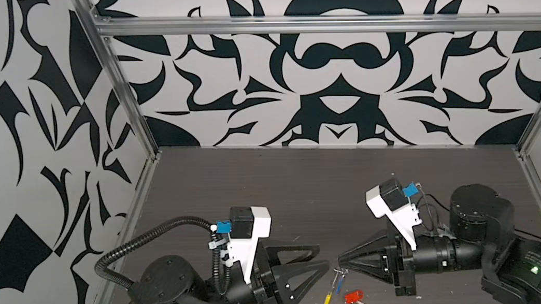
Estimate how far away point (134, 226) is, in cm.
108.2
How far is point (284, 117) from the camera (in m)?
1.176
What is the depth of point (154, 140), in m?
1.248
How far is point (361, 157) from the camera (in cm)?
124.1
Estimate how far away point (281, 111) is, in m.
1.162
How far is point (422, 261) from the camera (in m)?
0.515
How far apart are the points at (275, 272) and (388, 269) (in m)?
0.157
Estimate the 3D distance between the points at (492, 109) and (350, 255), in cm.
85.4
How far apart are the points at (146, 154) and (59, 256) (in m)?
0.477
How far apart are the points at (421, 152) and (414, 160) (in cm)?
3.6
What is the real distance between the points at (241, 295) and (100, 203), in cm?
69.7
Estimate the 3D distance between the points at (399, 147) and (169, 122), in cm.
72.4
